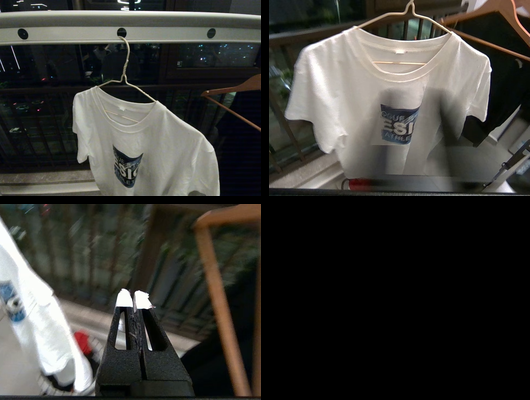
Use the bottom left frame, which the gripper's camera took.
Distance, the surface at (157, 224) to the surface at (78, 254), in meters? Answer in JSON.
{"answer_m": 0.468}

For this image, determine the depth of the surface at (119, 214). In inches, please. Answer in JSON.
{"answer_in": 29.3}

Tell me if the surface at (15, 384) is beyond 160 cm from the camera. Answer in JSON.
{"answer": false}

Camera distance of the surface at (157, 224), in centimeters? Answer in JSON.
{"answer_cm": 73.9}

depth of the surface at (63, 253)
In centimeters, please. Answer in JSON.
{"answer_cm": 98.2}

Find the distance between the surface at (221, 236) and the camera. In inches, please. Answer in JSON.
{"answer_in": 28.6}

